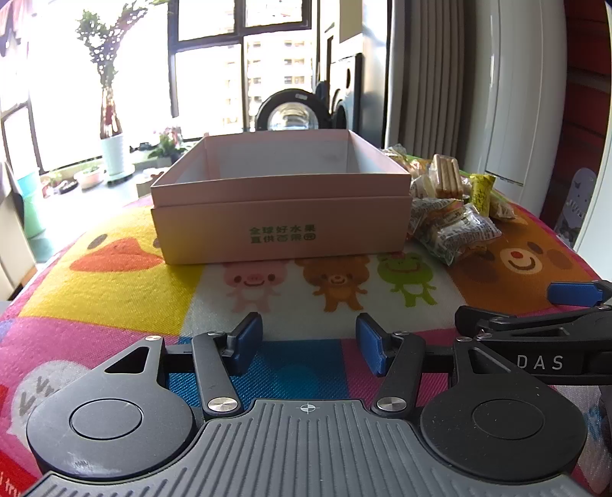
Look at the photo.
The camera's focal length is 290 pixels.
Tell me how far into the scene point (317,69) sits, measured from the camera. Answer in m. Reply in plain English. From the lens, point (317,69) is about 2.178 meters away.
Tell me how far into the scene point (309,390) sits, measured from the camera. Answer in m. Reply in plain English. From the lens, point (309,390) is about 0.128 meters away.
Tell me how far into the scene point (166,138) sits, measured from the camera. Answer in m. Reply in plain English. From the lens, point (166,138) is about 2.045 meters away.
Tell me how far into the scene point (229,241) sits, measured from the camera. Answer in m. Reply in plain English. From the lens, point (229,241) is about 0.198 meters away.
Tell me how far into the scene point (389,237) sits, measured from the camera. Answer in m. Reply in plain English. From the lens, point (389,237) is about 0.213 meters away.
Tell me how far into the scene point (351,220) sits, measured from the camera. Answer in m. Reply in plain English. From the lens, point (351,220) is about 0.200 meters away.
